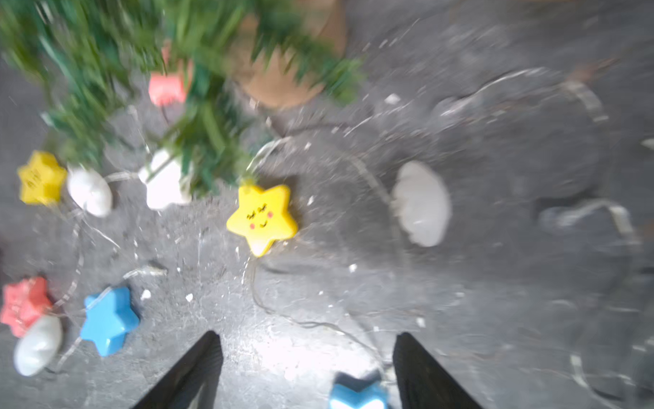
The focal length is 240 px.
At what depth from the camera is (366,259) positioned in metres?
0.19

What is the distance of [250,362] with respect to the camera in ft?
0.66

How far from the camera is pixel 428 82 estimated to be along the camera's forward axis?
7.60 inches

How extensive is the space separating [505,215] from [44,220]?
469 mm

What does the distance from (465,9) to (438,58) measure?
40 millimetres

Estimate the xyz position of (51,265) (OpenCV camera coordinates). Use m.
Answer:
(-0.319, 0.066, 0.255)

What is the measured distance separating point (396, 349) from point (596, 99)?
0.20 meters

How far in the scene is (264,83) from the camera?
175mm

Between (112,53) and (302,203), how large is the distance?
14.2cm

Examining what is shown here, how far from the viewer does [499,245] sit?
0.17 meters

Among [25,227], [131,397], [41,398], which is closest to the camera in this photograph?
[131,397]

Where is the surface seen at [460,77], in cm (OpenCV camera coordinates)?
(9.9, -8.9, 18.9)

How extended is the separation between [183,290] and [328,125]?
0.20m

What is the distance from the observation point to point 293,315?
0.647ft

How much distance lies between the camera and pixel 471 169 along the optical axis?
18.2cm

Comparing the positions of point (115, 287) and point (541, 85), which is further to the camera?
point (115, 287)

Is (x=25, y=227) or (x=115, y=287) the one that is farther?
(x=25, y=227)

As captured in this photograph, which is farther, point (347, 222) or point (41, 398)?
point (41, 398)

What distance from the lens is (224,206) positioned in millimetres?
219

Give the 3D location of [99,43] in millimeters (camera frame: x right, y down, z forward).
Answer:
(-95, -62, 93)

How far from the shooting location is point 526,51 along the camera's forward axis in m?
0.18

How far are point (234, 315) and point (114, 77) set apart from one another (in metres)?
0.18

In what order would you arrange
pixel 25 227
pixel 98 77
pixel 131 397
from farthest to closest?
pixel 25 227
pixel 131 397
pixel 98 77
